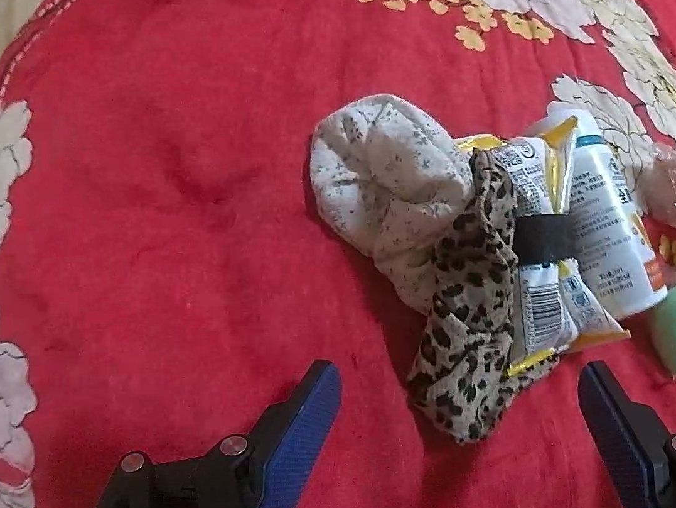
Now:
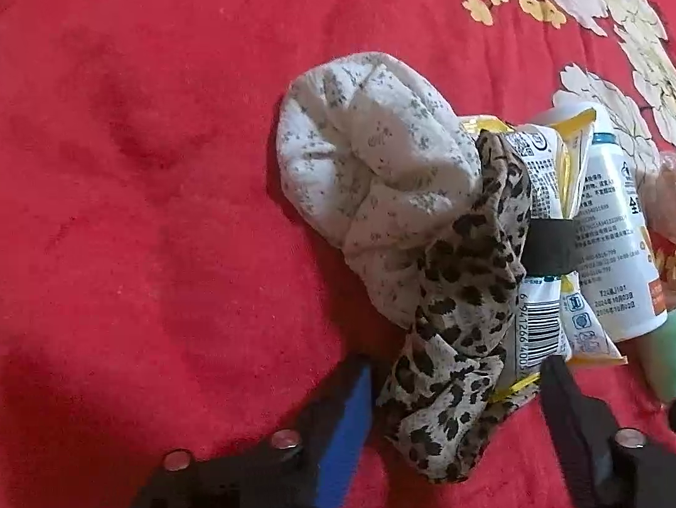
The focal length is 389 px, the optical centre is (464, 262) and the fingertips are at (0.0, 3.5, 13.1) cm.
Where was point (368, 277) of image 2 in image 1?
[394, 276]
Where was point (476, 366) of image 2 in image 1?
[487, 340]
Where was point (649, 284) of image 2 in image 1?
[645, 264]
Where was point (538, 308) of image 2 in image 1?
[539, 290]
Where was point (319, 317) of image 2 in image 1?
[357, 312]
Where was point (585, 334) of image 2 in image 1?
[585, 311]
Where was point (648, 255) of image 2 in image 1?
[641, 239]
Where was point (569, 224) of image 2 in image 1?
[561, 218]
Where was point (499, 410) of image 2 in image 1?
[515, 382]
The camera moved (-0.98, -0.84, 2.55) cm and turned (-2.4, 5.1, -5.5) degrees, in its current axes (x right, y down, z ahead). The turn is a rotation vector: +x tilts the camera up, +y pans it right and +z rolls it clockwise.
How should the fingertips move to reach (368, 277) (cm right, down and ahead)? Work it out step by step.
Same point in image 1: (394, 276)
Lens distortion: small
Corrected for the turn = (394, 276) rotated by (2.4, -5.1, 5.5) degrees = (357, 251)
Shift in y = 251 − 277 = -26 px
Pixels from centre = 251 − 262 = -11 px
Depth = (focal length × move down − pixels from centre × move ahead) ÷ shift = (389 × (-0.84) − (-11) × 2.55) ÷ (-26) = (-326.76 − (-28.05)) ÷ (-26) = -298.71 ÷ (-26) = 11.5 cm
Right of the camera = (x − centre x) × depth ÷ focal length = (368 − 464) × 11.5 ÷ 389 = -2.8 cm
Down from the camera = (y − centre y) × depth ÷ focal length = (277 − 262) × 11.5 ÷ 389 = 0.4 cm
Offset = (right, down, depth) − fingertips = (-2.8, 0.4, 11.5) − (0.0, 3.5, 13.1) = (-2.8, -3.1, -1.6) cm
Between the fingers? no
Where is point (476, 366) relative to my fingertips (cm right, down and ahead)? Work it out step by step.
Same point in image 1: (487, 340)
Lens distortion: small
Corrected for the turn = (487, 340) rotated by (2.4, -5.1, 5.5) degrees = (446, 323)
Shift in y = 323 − 366 = -43 px
Pixels from centre = 323 − 262 = 61 px
Depth = (focal length × move down − pixels from centre × move ahead) ÷ shift = (389 × (-0.84) − 61 × 2.55) ÷ (-43) = (-326.76 − 155.55) ÷ (-43) = -482.31 ÷ (-43) = 11.2 cm
Right of the camera = (x − centre x) × depth ÷ focal length = (476 − 464) × 11.2 ÷ 389 = 0.3 cm
Down from the camera = (y − centre y) × depth ÷ focal length = (366 − 262) × 11.2 ÷ 389 = 3.0 cm
Offset = (right, down, depth) − fingertips = (0.3, 3.0, 11.2) − (0.0, 3.5, 13.1) = (0.3, -0.5, -1.9) cm
Between the fingers? yes
